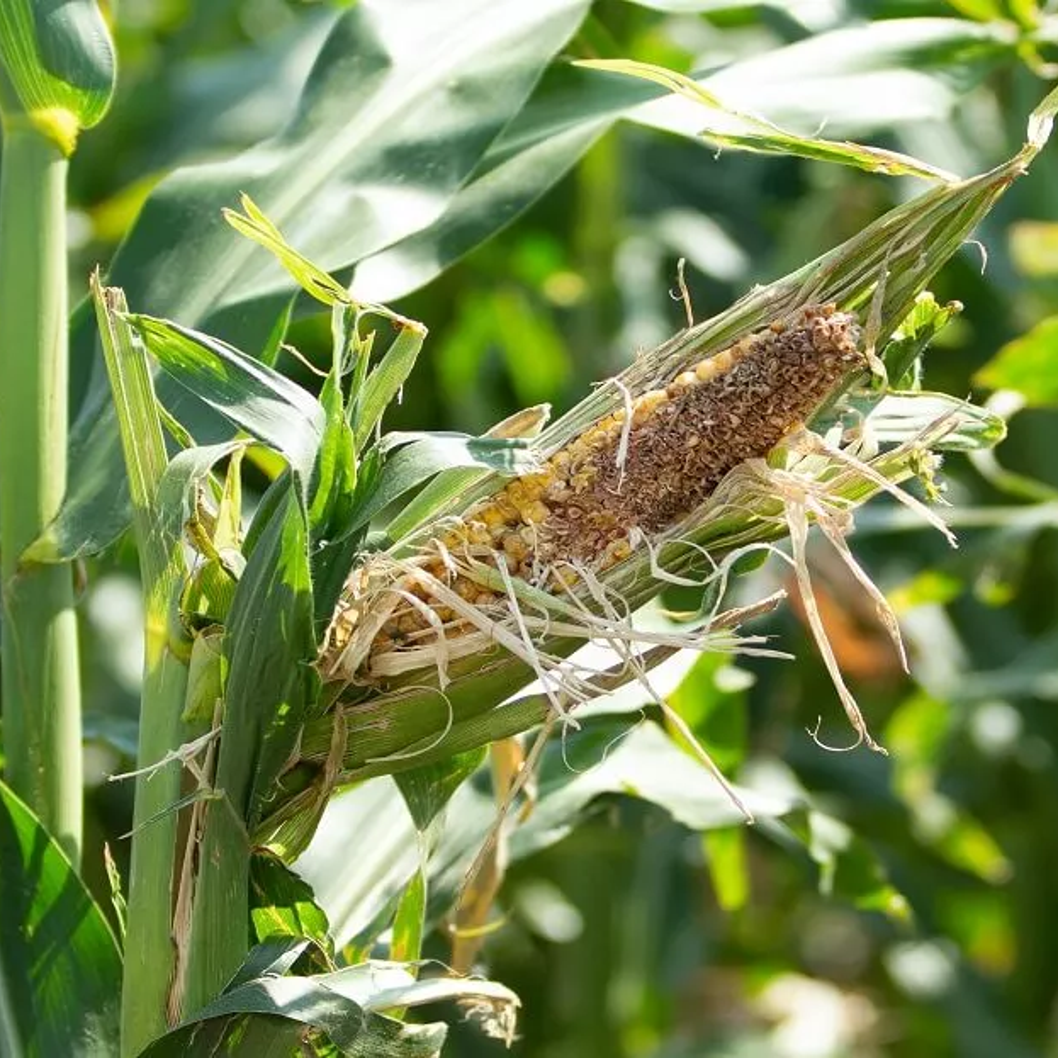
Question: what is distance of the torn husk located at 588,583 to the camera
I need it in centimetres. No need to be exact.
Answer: It's roughly 76 cm from the lens.

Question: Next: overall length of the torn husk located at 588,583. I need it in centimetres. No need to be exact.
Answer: Maybe 28 cm.

